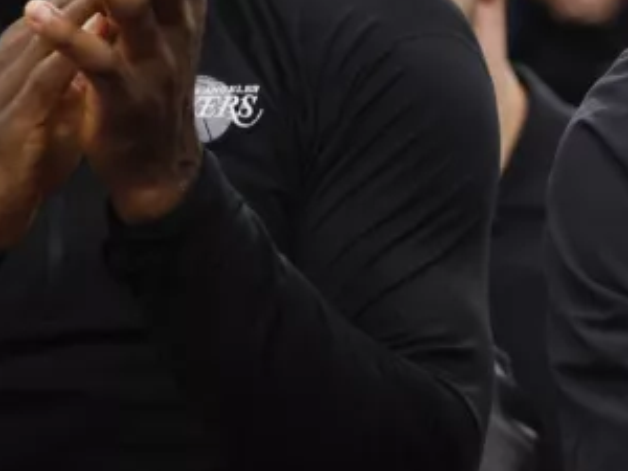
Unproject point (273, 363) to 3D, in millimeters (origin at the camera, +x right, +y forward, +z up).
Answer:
(-38, 5176, -120)

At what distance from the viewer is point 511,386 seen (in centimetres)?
805

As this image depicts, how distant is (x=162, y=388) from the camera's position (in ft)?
18.3

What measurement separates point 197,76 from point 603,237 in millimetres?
459

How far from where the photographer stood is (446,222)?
5750 millimetres

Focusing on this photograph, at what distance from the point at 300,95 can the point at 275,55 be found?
6cm

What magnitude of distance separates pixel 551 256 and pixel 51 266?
57cm

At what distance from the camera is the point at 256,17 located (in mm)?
5879

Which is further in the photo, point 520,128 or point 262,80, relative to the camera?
point 520,128

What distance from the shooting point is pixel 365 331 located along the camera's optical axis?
557 centimetres

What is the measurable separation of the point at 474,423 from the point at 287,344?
1.45 ft

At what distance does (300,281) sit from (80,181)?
1.71ft

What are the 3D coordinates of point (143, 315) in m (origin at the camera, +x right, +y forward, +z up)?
(-0.16, 5.29, -0.08)

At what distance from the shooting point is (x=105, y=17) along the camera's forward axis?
4.93 m

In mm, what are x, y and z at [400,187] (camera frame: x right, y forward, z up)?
(90, 5704, 50)

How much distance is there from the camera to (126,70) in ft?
16.0

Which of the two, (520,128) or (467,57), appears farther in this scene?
(520,128)

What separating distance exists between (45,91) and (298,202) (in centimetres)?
83

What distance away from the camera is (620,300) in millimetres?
5576

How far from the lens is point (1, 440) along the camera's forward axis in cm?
556
